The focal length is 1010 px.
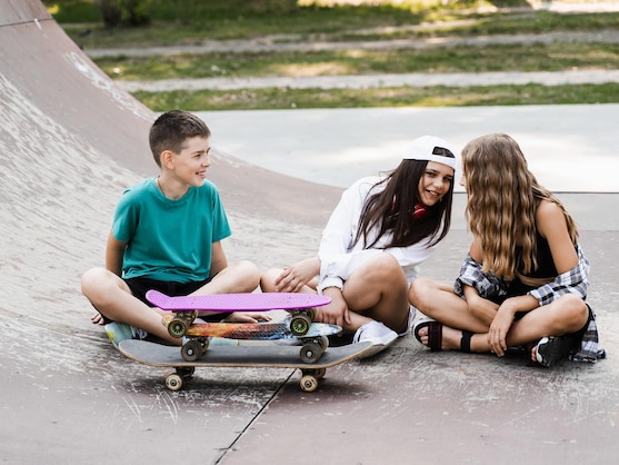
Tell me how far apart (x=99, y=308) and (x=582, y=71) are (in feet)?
36.5

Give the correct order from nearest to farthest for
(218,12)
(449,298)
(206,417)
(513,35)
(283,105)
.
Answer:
(206,417), (449,298), (283,105), (513,35), (218,12)

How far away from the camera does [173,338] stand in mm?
3854

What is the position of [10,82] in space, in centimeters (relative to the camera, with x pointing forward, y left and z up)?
(648, 190, 95)

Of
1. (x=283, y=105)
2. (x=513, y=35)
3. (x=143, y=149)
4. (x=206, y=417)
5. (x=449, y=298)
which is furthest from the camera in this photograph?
(x=513, y=35)

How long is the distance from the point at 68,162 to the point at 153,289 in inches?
92.0

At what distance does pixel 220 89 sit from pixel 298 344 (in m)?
9.97

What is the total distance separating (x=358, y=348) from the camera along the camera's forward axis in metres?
3.56

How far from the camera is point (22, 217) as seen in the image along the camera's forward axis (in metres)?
5.18

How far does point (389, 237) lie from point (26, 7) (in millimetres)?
4520

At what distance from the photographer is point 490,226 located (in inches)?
148

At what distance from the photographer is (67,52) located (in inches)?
297

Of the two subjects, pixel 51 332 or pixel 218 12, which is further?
pixel 218 12

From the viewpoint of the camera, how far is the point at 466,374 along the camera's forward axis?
12.1ft

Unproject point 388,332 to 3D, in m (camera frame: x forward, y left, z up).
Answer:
(3.99, -0.31, -0.39)

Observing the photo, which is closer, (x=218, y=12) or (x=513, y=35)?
(x=513, y=35)

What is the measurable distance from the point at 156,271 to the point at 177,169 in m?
0.43

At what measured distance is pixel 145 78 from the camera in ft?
49.8

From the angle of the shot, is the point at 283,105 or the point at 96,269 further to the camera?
the point at 283,105

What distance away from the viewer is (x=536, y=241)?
149 inches

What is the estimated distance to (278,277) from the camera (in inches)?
158

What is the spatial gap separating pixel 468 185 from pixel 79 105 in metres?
3.93

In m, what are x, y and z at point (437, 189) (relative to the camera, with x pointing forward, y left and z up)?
(3.94, -0.50, 0.17)
